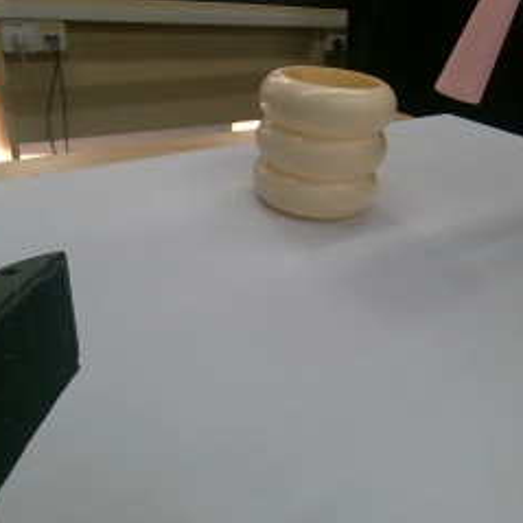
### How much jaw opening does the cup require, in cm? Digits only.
9.8

